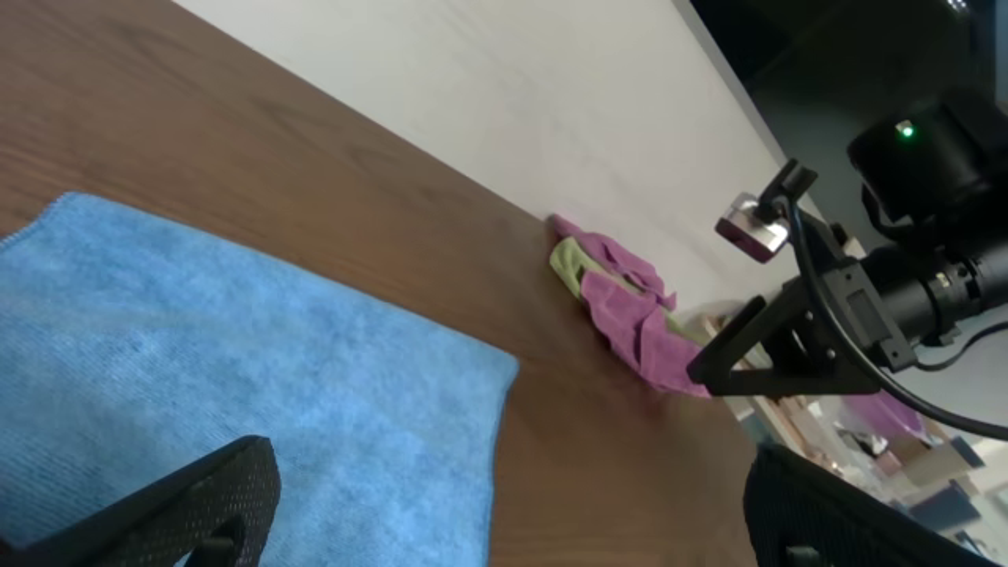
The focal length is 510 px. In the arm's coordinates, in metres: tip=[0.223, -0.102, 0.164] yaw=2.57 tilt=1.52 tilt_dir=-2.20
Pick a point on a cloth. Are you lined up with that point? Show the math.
Cloth: pixel (183, 345)
Spot straight below the gripper: below the image
Error right in the image: about -0.064 m
Error up in the image: about 0.133 m
Image right, in the arm's axes = (cos(yaw), sin(yaw)) = (cos(2.57), sin(2.57)) = (-0.841, 0.541)
Image up, in the arm's axes = (-sin(yaw), cos(yaw)) = (-0.541, -0.841)
Move = error right * image right + error up * image up = -0.064 * (-0.841, 0.541) + 0.133 * (-0.541, -0.841) = (-0.018, -0.146) m
Goal = tip + move = (0.223, -0.102) + (-0.018, -0.146) = (0.205, -0.248) m
Length of the move = sqrt((-0.018)^2 + (-0.146)^2) = 0.147 m
Lined up (within 0.02 m)? 0.147 >= 0.02, so no
